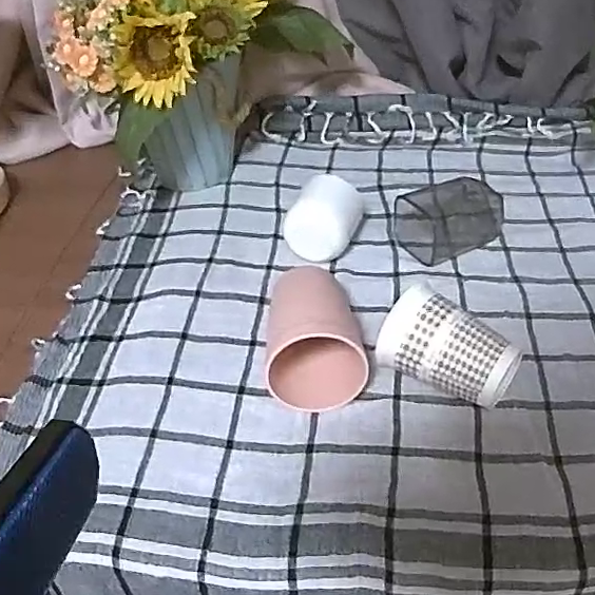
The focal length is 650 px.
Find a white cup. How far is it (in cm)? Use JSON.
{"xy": [324, 216], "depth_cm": 60.1}
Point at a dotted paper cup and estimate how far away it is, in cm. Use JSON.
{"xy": [447, 345], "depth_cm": 45.3}
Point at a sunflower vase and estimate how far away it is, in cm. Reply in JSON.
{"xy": [190, 136], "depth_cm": 69.9}
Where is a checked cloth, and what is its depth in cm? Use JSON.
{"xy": [424, 494], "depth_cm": 40.6}
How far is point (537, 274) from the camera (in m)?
0.603
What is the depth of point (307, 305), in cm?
47.2
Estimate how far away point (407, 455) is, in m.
0.435
